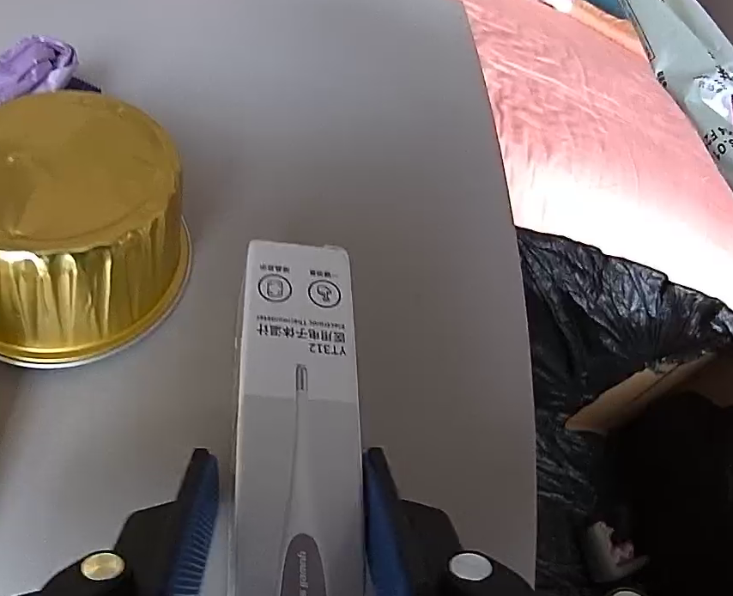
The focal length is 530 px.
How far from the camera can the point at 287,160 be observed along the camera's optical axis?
0.195 metres

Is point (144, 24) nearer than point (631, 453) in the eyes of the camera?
Yes

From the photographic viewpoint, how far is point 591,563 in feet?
1.410

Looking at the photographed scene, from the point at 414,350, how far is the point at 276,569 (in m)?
0.085

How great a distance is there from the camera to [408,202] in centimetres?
20.2

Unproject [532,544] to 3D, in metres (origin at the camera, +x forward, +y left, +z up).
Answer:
(0.137, -0.050, -0.070)

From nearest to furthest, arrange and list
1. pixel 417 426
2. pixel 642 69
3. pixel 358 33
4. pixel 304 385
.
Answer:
pixel 304 385, pixel 417 426, pixel 358 33, pixel 642 69

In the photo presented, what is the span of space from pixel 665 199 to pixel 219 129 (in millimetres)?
970

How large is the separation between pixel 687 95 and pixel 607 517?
467 mm

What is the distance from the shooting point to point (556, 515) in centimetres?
45.7

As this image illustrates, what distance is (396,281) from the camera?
17.6cm

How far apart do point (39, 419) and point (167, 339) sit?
1.66 inches

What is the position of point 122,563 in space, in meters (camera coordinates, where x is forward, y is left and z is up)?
(0.068, 0.037, -0.041)

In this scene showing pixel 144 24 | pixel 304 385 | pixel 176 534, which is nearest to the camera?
pixel 176 534

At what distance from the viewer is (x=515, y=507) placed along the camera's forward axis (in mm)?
142

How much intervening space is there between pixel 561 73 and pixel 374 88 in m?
1.035

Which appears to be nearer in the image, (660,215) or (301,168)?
(301,168)

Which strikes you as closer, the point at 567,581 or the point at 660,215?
the point at 567,581

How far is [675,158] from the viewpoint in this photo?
40.81 inches

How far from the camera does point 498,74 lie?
0.964 meters

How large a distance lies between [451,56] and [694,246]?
33.77 inches

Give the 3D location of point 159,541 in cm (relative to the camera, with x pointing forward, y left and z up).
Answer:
(7.9, 3.5, -4.1)

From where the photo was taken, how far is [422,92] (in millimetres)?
257
